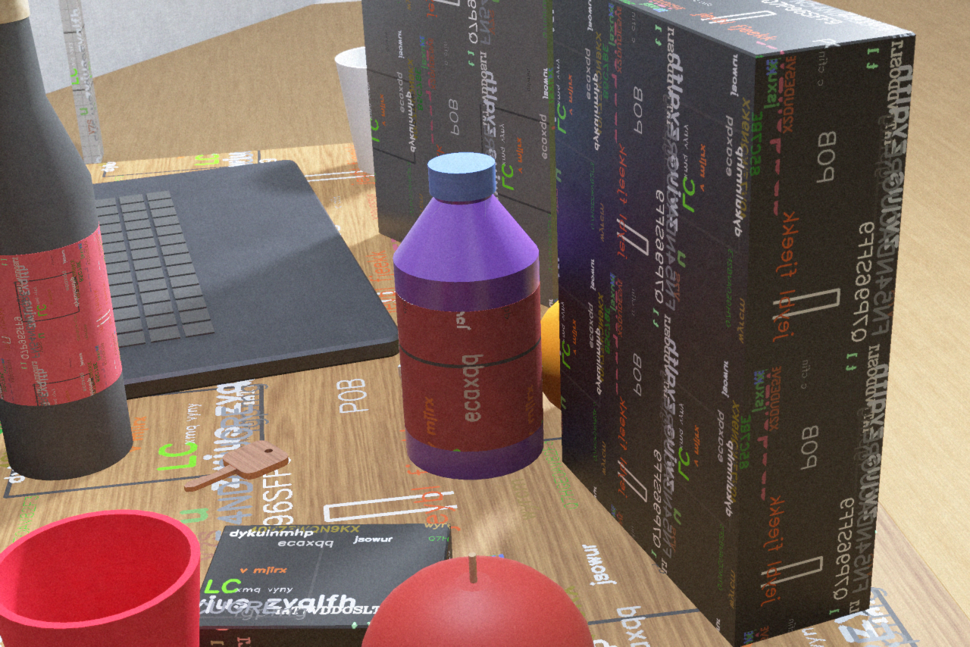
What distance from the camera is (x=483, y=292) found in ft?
2.093

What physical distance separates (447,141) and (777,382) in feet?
1.370

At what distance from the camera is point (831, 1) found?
4.889 meters

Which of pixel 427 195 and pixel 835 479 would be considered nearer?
pixel 835 479

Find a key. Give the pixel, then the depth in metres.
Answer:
(245, 464), 0.690 metres

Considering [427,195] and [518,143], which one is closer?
[518,143]

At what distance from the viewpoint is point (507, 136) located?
2.749 feet

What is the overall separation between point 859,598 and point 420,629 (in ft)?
0.652

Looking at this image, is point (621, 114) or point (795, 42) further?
point (621, 114)

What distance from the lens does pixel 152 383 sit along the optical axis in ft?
2.509

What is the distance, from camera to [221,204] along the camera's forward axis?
1.013 metres

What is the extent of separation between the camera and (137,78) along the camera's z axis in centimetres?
430.2

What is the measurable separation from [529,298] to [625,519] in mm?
108

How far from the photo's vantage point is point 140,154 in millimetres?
3599

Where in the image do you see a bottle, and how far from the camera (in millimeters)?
(469, 329), 644 millimeters

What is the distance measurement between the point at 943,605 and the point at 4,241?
1.395 ft

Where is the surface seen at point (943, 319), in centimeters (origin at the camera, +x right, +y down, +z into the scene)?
(79.4, -0.7, 251.4)

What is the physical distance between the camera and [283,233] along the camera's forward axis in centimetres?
95.3

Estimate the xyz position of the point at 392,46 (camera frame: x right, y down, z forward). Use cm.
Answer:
(-5.8, -17.2, 90.4)
